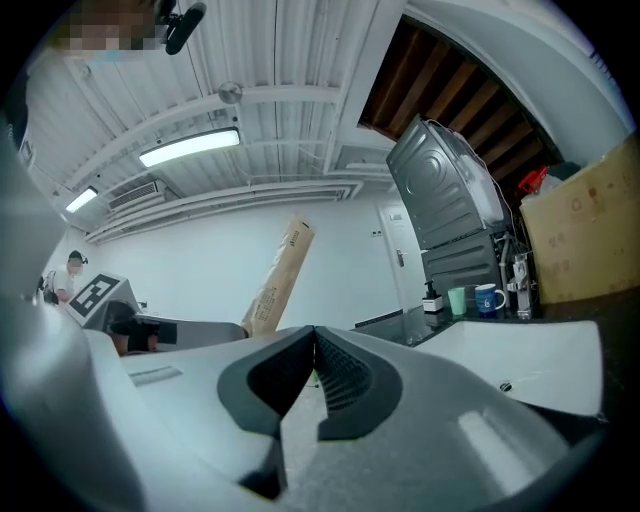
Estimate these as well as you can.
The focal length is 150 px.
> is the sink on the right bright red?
no, the sink on the right is white.
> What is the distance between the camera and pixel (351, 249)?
2.44 m
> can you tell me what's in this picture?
it's a fisheye view past a gripper's dark jaws, showing a white room with a sink, cups and a bottle on a dark counter, a stacked pair of grey machines, a cardboard box and a person off to the left.
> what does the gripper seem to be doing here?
it looks like it's working around a sink and counter, with its jaws closed or nearly closed and nothing clearly held.
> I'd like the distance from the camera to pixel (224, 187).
2.18 m
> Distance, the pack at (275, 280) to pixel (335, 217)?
2.51 m
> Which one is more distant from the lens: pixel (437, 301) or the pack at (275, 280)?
pixel (437, 301)
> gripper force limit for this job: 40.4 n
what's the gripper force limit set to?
40.4 n
